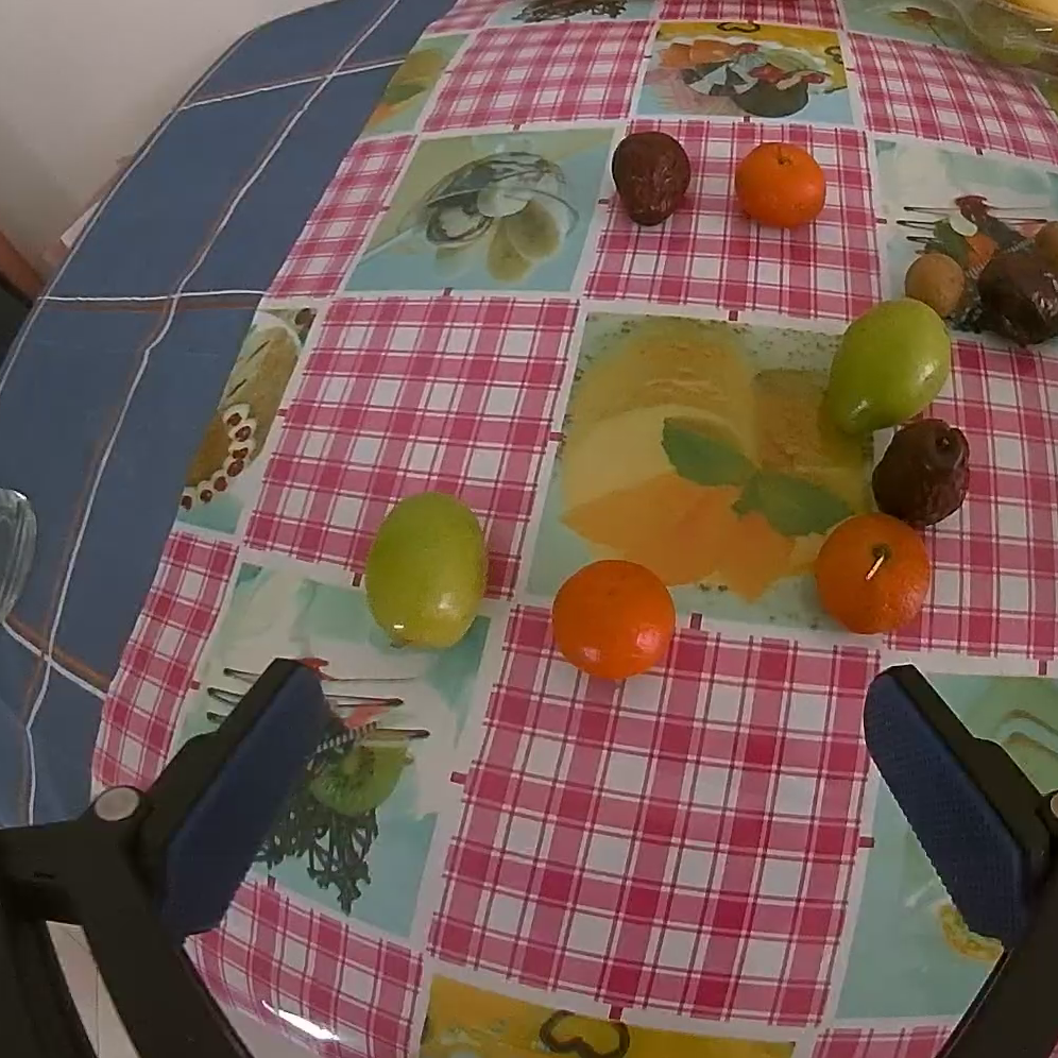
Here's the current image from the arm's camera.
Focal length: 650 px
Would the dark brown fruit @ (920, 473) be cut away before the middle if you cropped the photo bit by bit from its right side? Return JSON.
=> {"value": "yes"}
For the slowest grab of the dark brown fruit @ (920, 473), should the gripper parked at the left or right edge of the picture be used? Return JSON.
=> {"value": "left"}
